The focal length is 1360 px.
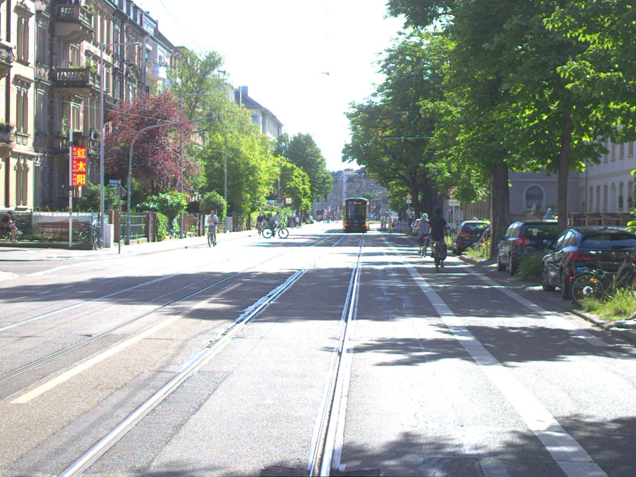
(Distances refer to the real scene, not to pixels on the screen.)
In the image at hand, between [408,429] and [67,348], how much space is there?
6561 mm

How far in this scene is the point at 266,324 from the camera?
19.1 metres

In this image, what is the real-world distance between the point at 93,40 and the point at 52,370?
6731 centimetres

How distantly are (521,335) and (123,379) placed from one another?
291 inches

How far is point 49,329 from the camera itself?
17549 millimetres

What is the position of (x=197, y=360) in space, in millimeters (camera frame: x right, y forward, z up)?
(-1265, 14281, -1269)

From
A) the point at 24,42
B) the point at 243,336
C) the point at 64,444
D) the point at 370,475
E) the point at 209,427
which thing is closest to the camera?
the point at 370,475

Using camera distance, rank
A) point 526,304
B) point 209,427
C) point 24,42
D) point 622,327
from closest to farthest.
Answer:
point 209,427
point 622,327
point 526,304
point 24,42

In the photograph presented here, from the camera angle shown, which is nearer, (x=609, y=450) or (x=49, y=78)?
(x=609, y=450)

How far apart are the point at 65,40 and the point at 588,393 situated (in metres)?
65.5

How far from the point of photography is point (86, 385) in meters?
11.9

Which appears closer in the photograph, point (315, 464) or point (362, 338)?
point (315, 464)

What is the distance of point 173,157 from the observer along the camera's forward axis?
78.6 meters

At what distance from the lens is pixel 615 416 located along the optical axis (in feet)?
35.7

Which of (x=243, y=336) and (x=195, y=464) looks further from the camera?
(x=243, y=336)

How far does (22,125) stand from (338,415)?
5338 cm

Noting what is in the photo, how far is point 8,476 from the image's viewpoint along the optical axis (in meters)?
8.00

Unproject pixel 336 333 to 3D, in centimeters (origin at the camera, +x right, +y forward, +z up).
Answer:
(24, 1752, -121)

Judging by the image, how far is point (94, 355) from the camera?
14.5 m

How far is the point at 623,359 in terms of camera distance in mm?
15717

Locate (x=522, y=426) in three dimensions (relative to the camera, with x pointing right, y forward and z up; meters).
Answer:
(1.53, 10.16, -1.39)

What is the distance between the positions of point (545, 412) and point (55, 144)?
211ft

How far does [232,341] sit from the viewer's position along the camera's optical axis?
16280mm
